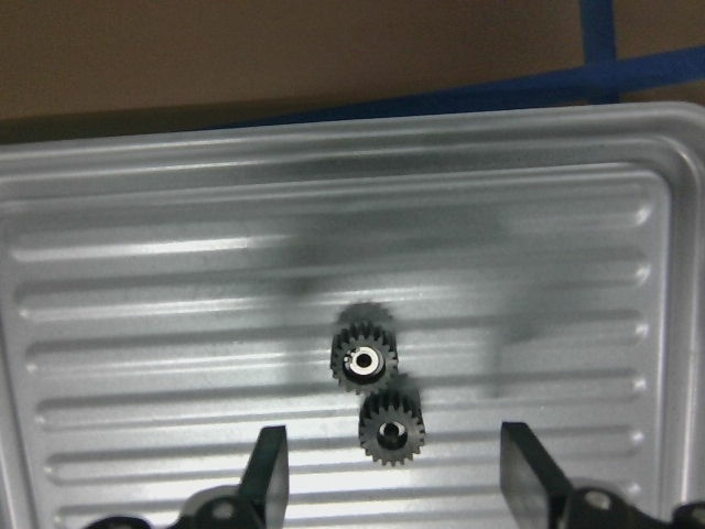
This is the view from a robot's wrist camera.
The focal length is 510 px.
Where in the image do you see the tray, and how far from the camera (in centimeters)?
331,143, 15.3 cm
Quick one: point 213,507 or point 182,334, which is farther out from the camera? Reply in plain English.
I think point 182,334.
